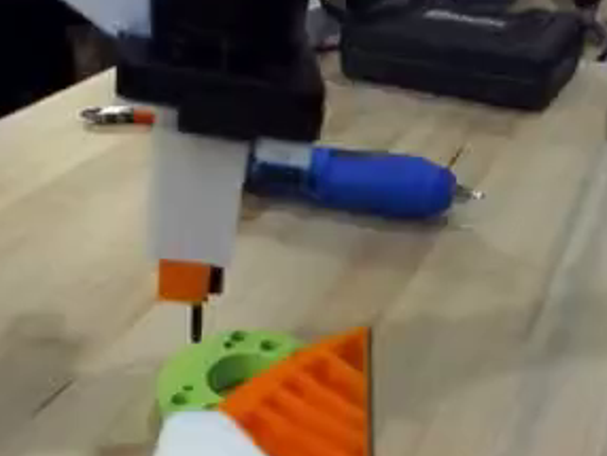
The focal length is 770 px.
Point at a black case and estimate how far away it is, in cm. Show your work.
Position in the image: (491, 60)
Endpoints: (342, 52), (575, 62)
Size in pixels = sqrt((575 - 342)^2 + (62 - 52)^2) = 233 px
Actual size ≈ 24.6 cm
Distance = focal length * actual size / size in pixels = 770 * 24.6 / 233 = 81.3 cm
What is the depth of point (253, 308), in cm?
49.4
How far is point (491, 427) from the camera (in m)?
0.411
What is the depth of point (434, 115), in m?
0.770
